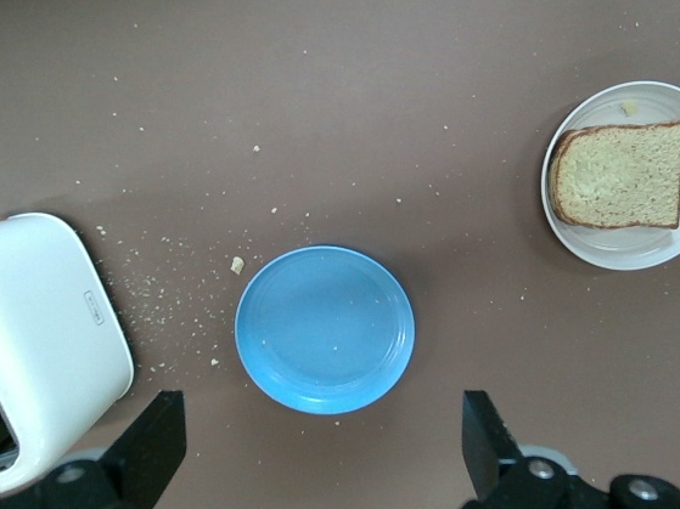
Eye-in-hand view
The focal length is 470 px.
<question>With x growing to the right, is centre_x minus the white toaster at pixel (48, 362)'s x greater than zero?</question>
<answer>yes</answer>
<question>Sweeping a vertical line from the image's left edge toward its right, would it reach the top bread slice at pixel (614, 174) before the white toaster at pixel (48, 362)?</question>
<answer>no</answer>
